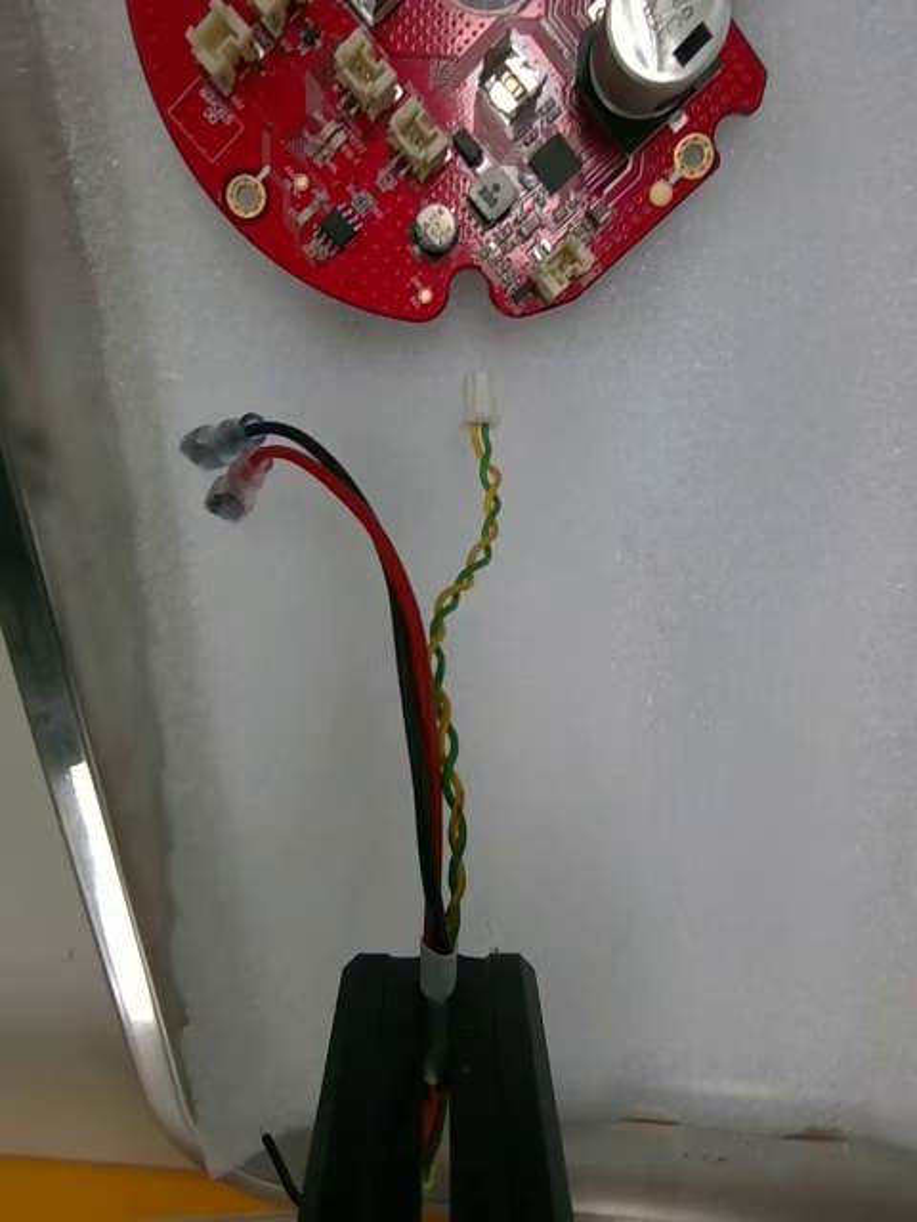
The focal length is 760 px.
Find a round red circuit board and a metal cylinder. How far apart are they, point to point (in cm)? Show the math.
Round red circuit board: at (304, 146), depth ≈ 11.3 cm
Metal cylinder: at (635, 58), depth ≈ 9.6 cm
Difference in the image plane ≈ 4.6 cm
Depth difference = 11.3 − 9.6 = 1.7 cm
Straight-line distance = √(difference in the image plane² + depth difference²) = √(4.6² + 1.7²) = 4.9 cm
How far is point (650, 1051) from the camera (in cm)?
18.7
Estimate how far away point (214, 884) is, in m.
0.178
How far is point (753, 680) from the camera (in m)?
0.150
